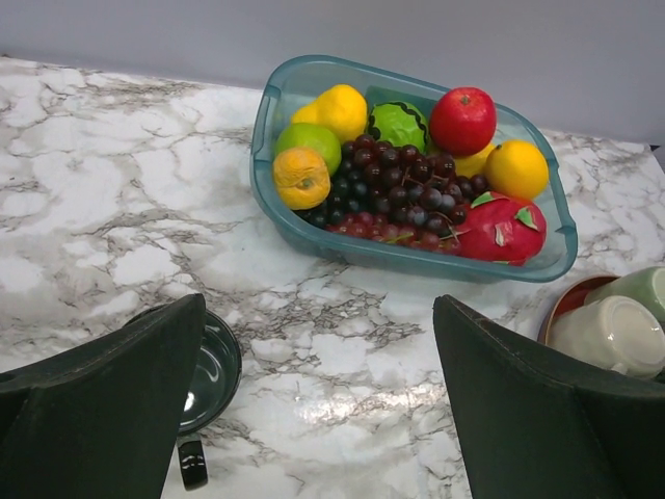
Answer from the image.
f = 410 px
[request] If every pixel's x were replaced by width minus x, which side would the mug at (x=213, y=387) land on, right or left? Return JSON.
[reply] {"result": "right"}
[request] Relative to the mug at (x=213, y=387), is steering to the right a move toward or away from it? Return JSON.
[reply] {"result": "away from"}
